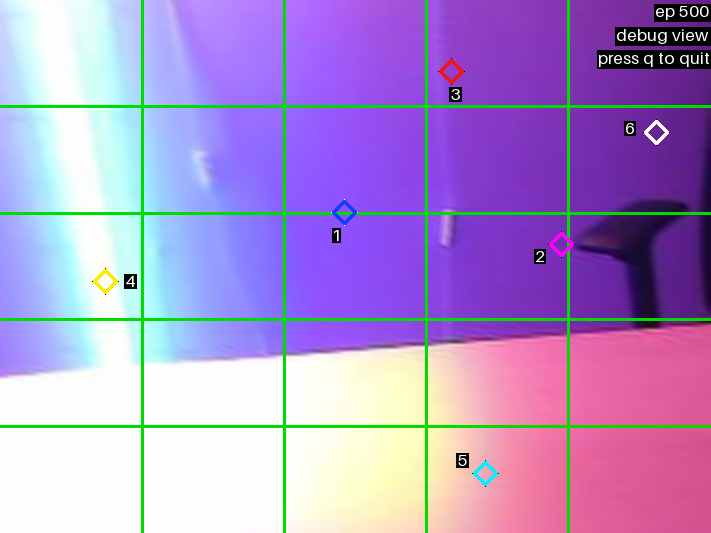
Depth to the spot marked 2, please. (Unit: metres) about 1.88 meters
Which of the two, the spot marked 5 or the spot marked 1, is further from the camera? the spot marked 1
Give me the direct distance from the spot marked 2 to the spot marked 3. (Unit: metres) about 0.34 meters
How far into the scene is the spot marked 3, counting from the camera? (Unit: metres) about 1.83 meters
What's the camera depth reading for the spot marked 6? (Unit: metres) about 1.82 meters
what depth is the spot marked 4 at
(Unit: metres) about 1.97 meters
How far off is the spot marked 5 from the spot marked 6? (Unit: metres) about 1.38 meters
